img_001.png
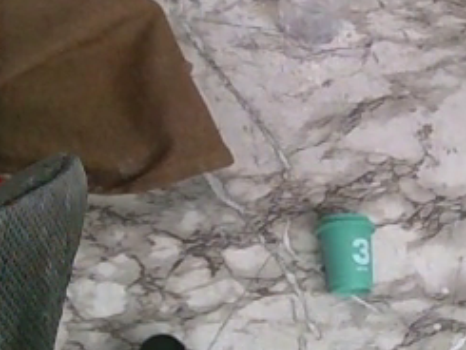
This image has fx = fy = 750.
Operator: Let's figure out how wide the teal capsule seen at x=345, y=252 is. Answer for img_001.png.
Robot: 2.9 cm
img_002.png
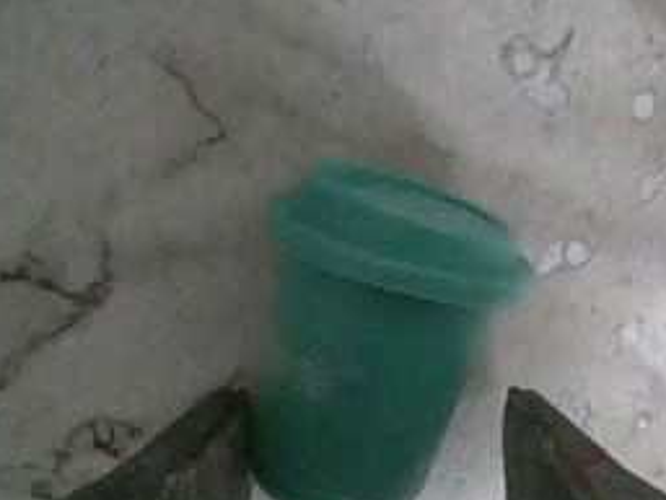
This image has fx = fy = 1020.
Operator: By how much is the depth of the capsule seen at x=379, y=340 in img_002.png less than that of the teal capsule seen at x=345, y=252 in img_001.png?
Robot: 29.4 cm
